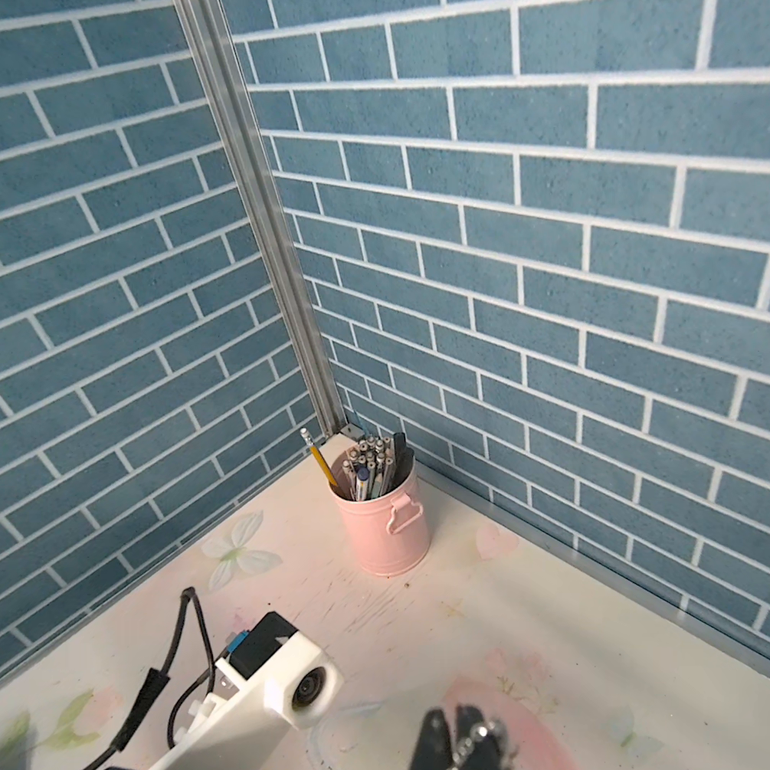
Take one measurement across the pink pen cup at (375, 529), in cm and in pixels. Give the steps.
True span ≈ 8.6 cm
Opposite edges: (349, 540), (424, 511)
Span in the image = √((424 − 349)² + (540 − 511)²) = 80 px
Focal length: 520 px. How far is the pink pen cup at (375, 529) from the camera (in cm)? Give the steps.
Depth = focal length × true span / span in the image = 520 × 8.6 / 80 = 55.9 cm
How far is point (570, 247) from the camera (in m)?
0.398
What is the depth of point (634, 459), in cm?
46.7
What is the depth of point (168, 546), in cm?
71.3
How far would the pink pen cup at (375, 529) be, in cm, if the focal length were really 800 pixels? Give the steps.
Depth = focal length × true span / span in the image = 800 × 8.6 / 80 = 86.0 cm
